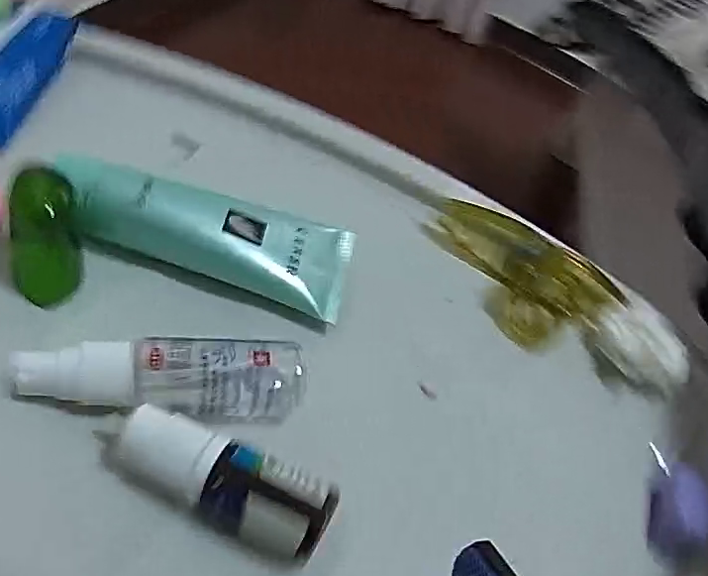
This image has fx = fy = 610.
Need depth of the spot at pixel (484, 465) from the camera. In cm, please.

20.7 centimetres

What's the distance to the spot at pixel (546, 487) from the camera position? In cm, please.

20.9 centimetres

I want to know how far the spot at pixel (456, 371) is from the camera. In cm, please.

23.4 centimetres

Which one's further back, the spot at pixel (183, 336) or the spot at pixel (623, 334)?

the spot at pixel (623, 334)

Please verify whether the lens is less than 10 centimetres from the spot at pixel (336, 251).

nope

